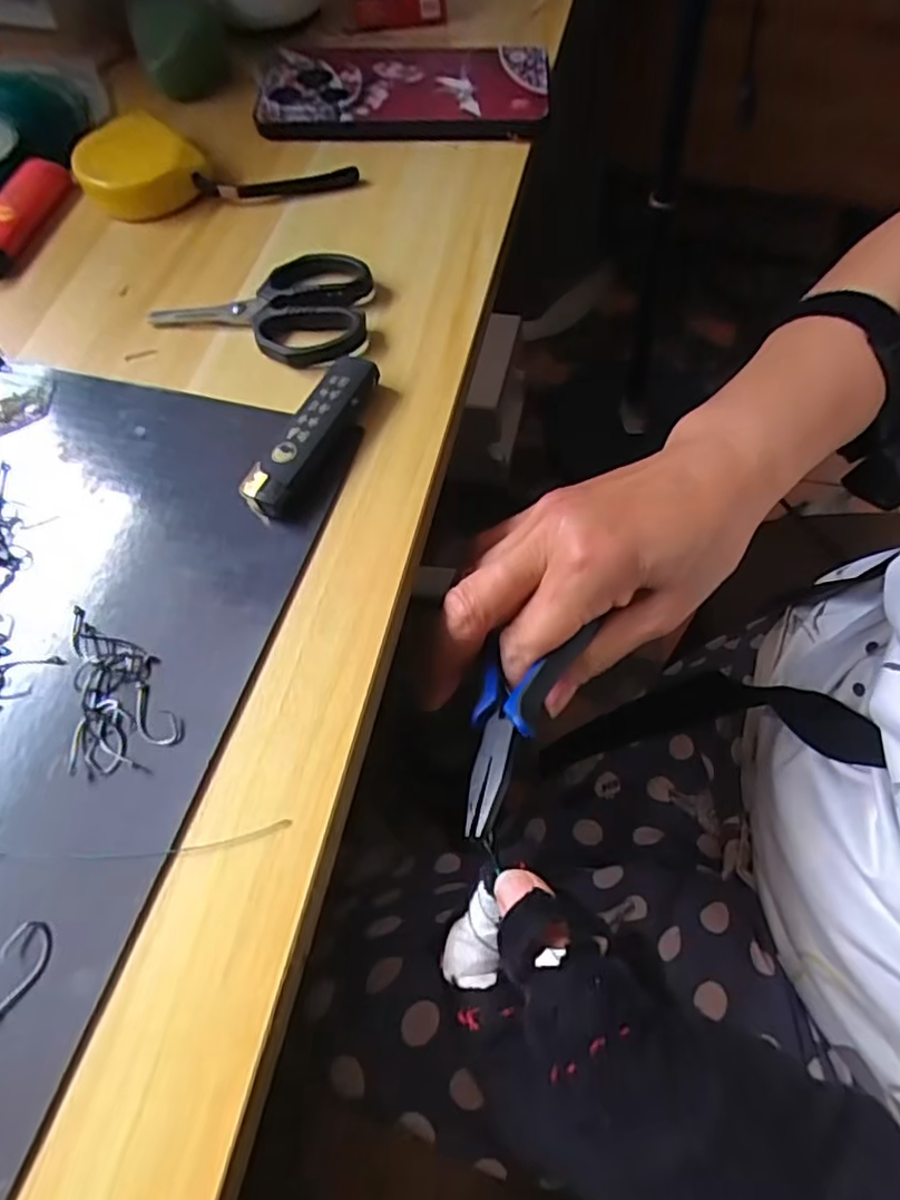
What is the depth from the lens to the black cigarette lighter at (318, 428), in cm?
27.3
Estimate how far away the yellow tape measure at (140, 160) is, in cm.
34.6
